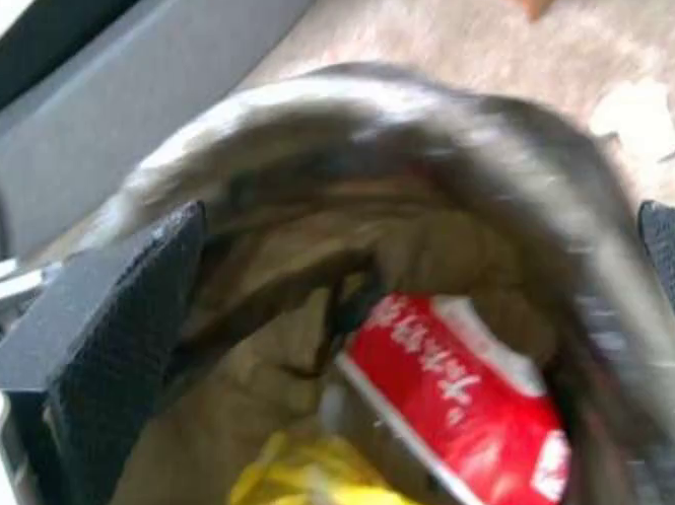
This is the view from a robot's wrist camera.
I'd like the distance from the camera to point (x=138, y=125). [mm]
That's 905 mm.
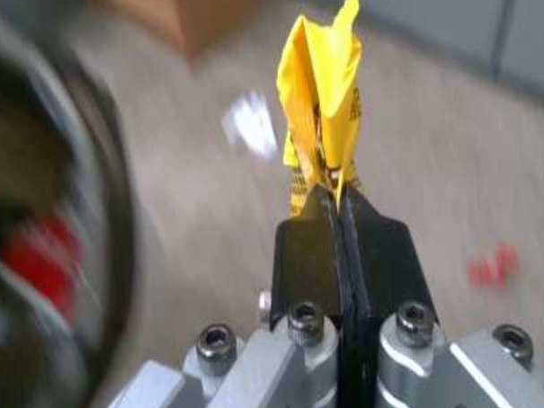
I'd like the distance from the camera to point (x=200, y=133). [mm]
That's 916 mm.
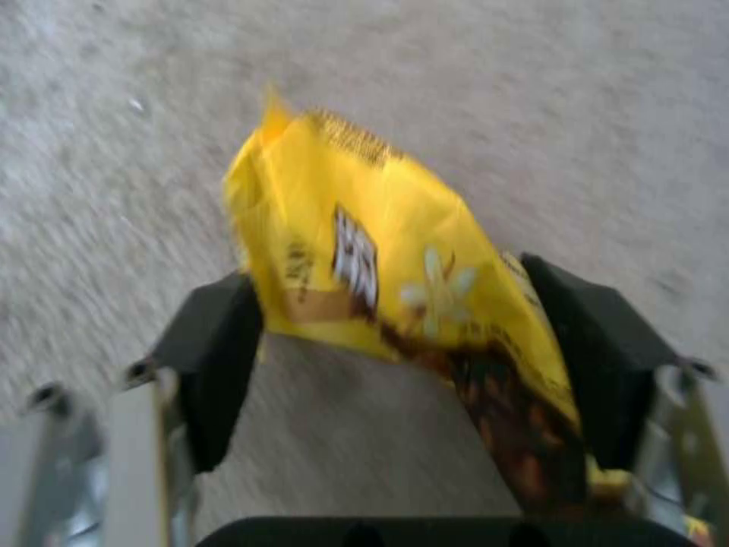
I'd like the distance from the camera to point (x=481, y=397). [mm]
That's 115 mm.
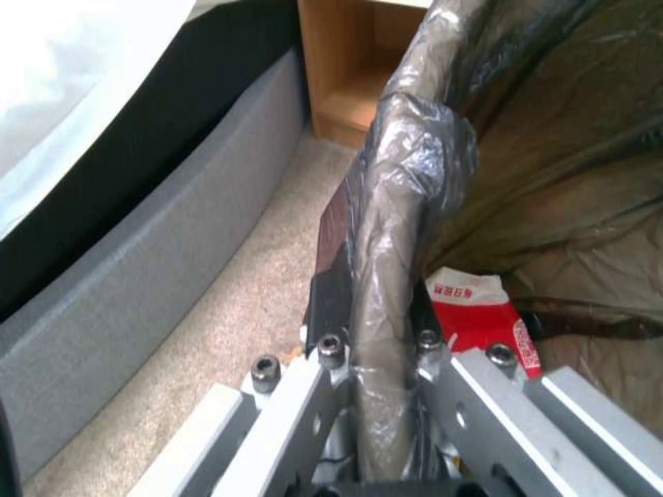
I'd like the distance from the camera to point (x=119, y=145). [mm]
That's 489 mm.
